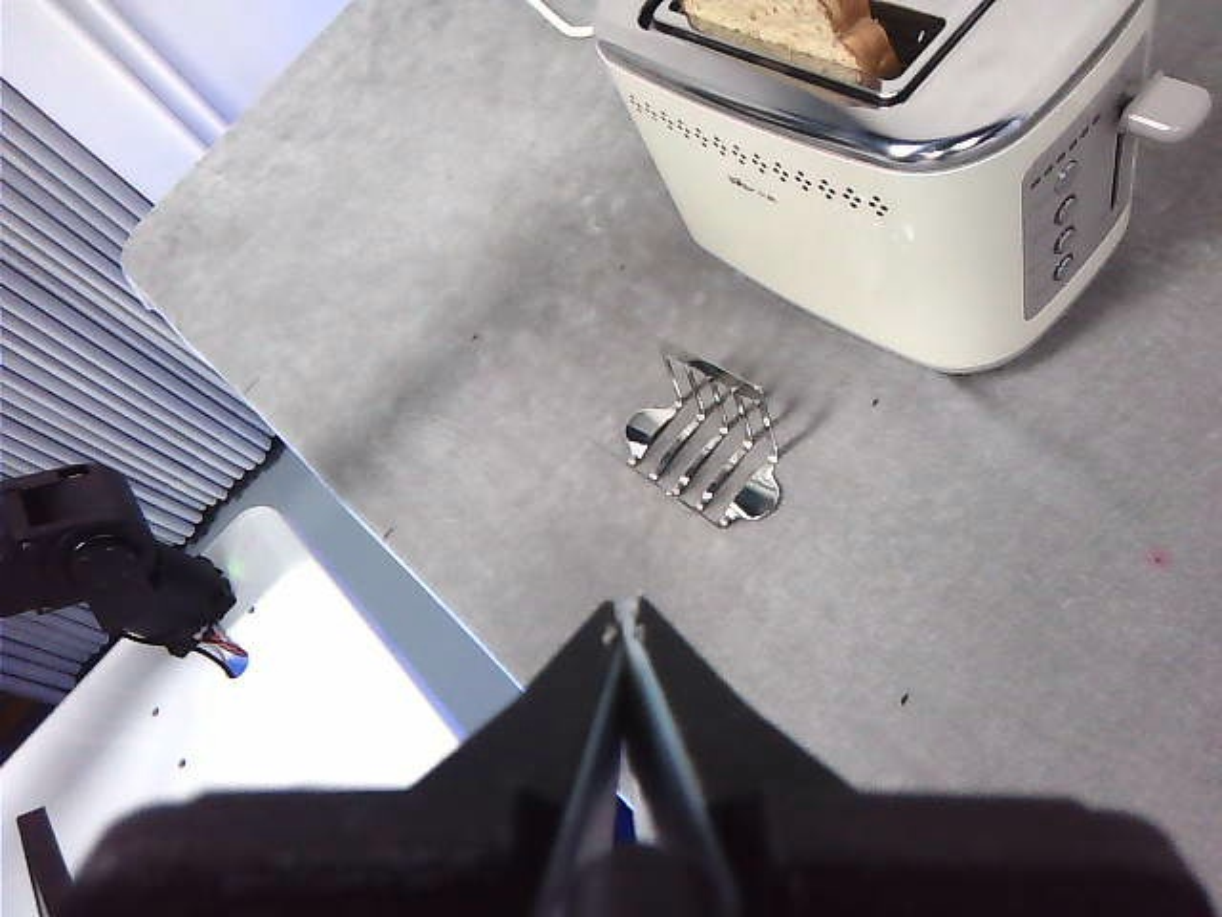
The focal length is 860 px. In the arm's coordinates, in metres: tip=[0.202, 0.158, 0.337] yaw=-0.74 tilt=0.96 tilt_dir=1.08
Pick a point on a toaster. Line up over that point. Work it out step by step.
Toaster: pixel (898, 213)
Spot straight below the gripper: (859, 886)
Gap right in the image: about 0.063 m
Gap up in the image: about 0.239 m
Image right, in the arm's axes = (cos(yaw), sin(yaw)) = (cos(-0.74), sin(-0.74)) = (0.738, -0.674)
Image up, in the arm's axes = (-sin(yaw), cos(yaw)) = (0.674, 0.738)
Move = gap right * image right + gap up * image up = 0.063 * (0.738, -0.674) + 0.239 * (0.674, 0.738) = (0.208, 0.134) m
Goal = tip + move = (0.202, 0.158) + (0.208, 0.134) = (0.410, 0.292) m
Length of the move = sqrt(0.208^2 + 0.134^2) = 0.247 m
Lined up already (within 0.02 m)? 0.247 >= 0.02, so no
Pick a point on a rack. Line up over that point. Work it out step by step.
Rack: pixel (707, 446)
Spot straight below the gripper: (859, 886)
Gap right in the image: about -0.056 m
Gap up in the image: about 0.238 m
Image right, in the arm's axes = (cos(yaw), sin(yaw)) = (cos(-0.74), sin(-0.74)) = (0.738, -0.674)
Image up, in the arm's axes = (-sin(yaw), cos(yaw)) = (0.674, 0.738)
Move = gap right * image right + gap up * image up = -0.056 * (0.738, -0.674) + 0.238 * (0.674, 0.738) = (0.119, 0.213) m
Goal = tip + move = (0.202, 0.158) + (0.119, 0.213) = (0.321, 0.371) m
Length of the move = sqrt(0.119^2 + 0.213^2) = 0.244 m
Lined up already (within 0.02 m)? 0.244 >= 0.02, so no
